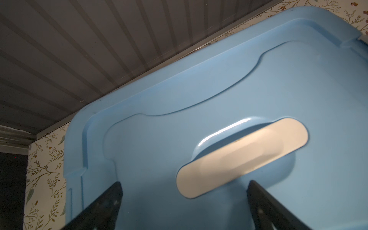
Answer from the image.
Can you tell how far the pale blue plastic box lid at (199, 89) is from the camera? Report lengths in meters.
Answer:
0.141 m
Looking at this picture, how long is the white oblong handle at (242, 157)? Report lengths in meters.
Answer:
0.117 m
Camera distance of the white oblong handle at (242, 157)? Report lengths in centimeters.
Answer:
10.6 cm
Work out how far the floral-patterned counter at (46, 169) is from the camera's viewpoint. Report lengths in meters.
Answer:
0.342 m
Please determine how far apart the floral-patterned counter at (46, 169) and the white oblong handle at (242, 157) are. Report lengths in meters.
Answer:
0.489 m
